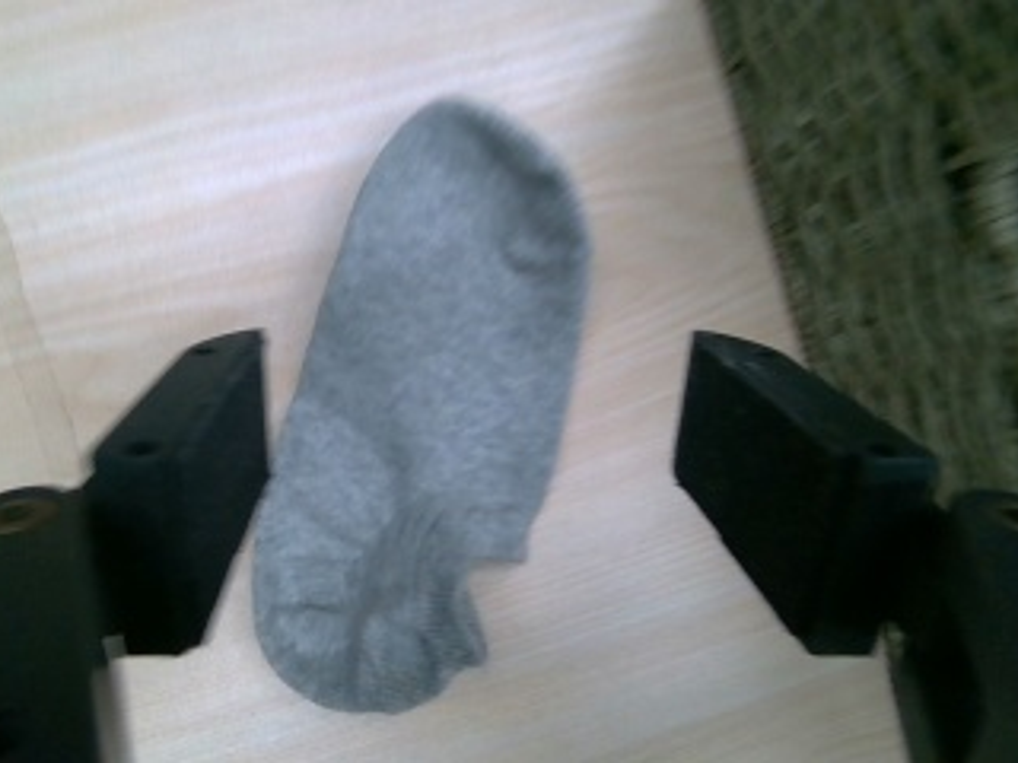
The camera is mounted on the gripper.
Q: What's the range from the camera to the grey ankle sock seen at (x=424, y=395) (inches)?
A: The camera is separated from the grey ankle sock seen at (x=424, y=395) by 7.6 in.
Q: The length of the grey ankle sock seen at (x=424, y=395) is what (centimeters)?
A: Taking its longest dimension, the grey ankle sock seen at (x=424, y=395) measures about 16.1 cm.
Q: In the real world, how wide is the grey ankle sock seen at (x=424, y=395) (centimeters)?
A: Width-wise, the grey ankle sock seen at (x=424, y=395) comes in at 7.4 cm.
